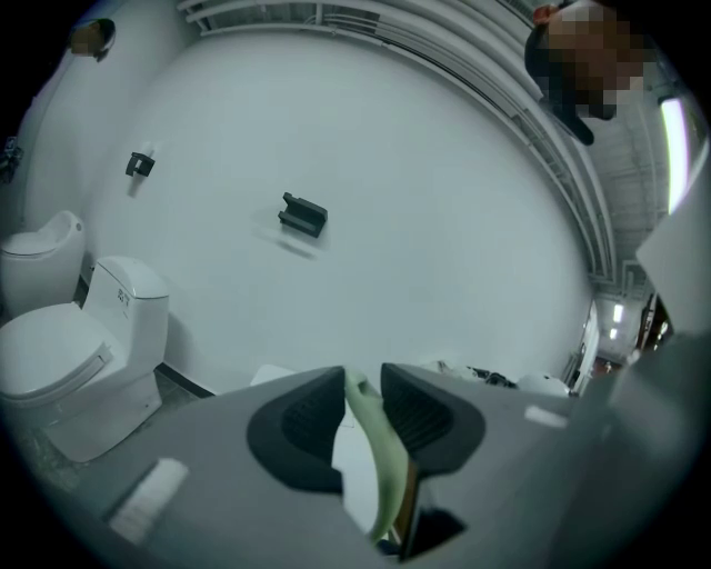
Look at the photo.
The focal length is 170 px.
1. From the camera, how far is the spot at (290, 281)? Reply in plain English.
In this image, the depth of the spot at (290, 281) is roughly 66.8 cm.
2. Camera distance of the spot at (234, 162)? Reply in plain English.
The estimated depth of the spot at (234, 162) from the camera is 56.4 cm.
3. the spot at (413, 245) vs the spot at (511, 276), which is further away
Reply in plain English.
For the spot at (413, 245) versus the spot at (511, 276), the deeper object is the spot at (511, 276).
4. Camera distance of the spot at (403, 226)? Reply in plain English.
Seen from the camera, the spot at (403, 226) lies at a depth of 71.9 cm.
